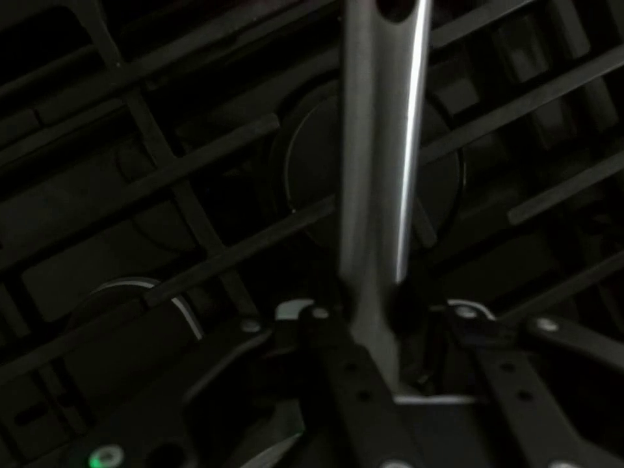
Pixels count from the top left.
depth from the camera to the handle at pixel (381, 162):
14.4 cm
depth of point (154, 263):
29.4 cm
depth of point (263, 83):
29.4 cm
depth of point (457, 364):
10.7 cm
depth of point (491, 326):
12.6 cm
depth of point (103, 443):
8.1 cm
